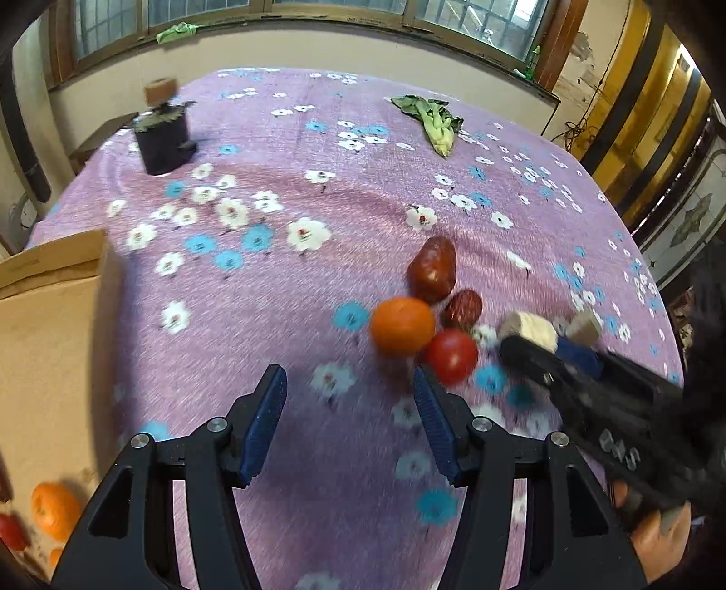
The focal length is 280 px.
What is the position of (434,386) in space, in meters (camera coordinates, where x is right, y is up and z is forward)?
(0.032, -0.033, 0.098)

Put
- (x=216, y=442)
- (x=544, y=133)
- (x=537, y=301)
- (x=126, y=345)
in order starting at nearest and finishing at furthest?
(x=216, y=442) < (x=126, y=345) < (x=537, y=301) < (x=544, y=133)

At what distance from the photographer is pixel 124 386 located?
0.114m

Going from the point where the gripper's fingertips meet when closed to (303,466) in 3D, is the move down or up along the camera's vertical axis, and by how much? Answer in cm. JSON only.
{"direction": "down", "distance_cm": 4.5}

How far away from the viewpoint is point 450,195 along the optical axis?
24.2 cm

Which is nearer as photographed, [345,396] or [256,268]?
[345,396]

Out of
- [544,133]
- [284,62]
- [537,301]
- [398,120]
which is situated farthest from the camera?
[544,133]

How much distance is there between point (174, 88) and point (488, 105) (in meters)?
1.296

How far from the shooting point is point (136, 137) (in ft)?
0.564

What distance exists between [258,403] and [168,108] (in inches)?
10.83

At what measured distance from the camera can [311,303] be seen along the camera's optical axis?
0.161m

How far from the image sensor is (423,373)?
10.8 centimetres

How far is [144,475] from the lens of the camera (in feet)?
0.156

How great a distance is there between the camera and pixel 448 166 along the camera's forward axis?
0.896 ft

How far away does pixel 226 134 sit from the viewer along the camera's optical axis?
0.829 feet

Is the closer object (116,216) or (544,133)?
(116,216)

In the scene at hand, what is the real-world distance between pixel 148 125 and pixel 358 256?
0.752 ft

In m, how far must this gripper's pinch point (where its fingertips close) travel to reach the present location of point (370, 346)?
0.026

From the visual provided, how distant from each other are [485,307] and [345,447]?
0.129m

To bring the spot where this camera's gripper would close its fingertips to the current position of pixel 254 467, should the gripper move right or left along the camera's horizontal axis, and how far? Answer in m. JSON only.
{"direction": "left", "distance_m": 0.028}

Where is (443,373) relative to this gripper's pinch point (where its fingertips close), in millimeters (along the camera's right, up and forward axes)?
(48, -3, 1)

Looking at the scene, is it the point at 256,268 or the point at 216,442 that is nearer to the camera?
the point at 216,442

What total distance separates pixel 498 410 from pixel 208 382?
0.544 ft

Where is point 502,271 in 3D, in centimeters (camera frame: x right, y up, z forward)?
(11.6, 2.0, 18.9)

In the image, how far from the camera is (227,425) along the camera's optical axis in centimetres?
7.4

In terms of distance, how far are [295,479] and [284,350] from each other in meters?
0.068

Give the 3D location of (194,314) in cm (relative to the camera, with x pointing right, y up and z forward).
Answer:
(-9.0, -0.9, 14.6)
